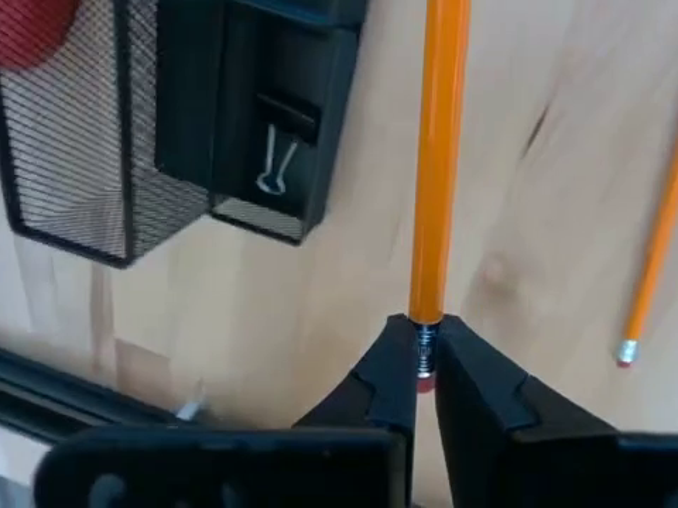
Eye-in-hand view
<question>Distance of pixel column 485, row 82 from the lens?
[A] 8.1 inches [B] 3.6 inches [C] 5.4 inches</question>
<answer>A</answer>
<question>Distance of the orange pencil seen at column 437, row 155 from the lens?
[A] 1.2 inches [B] 2.4 inches [C] 3.4 inches [D] 1.7 inches</question>
<answer>C</answer>
<question>Distance of pixel column 530, row 192 from the lens?
[A] 5.5 inches [B] 21.4 inches [C] 8.6 inches [D] 13.6 inches</question>
<answer>C</answer>
<question>Distance of pixel column 137, row 421 from the lens?
[A] 24.8 inches [B] 43.8 inches [C] 14.1 inches [D] 77.2 inches</question>
<answer>C</answer>
<question>Distance of pixel column 488, row 78 from the lens?
[A] 16.9 inches [B] 8.0 inches</question>
<answer>B</answer>
<question>Distance of pixel column 451, row 52 from the lens?
[A] 1.4 inches [B] 2.1 inches [C] 0.9 inches [D] 3.2 inches</question>
<answer>D</answer>
<question>What's the length of the vector from pixel column 137, row 421 to the orange pencil seen at column 437, row 155?
[A] 26.0 inches [B] 13.8 inches [C] 48.7 inches [D] 91.4 inches</question>
<answer>B</answer>
<question>Compute the depth of pixel column 571, row 274 in camera coordinates.
[A] 35.0 inches [B] 9.0 inches [C] 17.8 inches</question>
<answer>B</answer>
